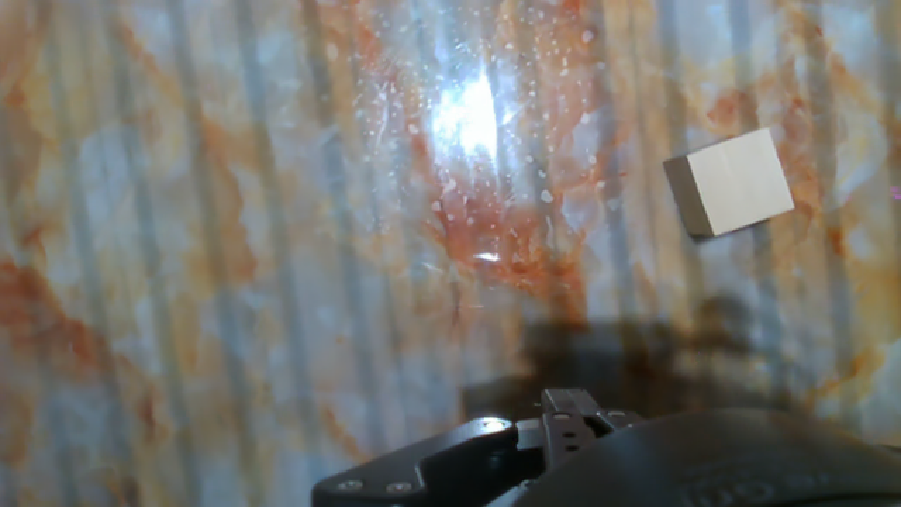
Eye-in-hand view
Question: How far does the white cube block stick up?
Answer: 5 cm.

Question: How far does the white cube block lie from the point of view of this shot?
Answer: 37 cm.

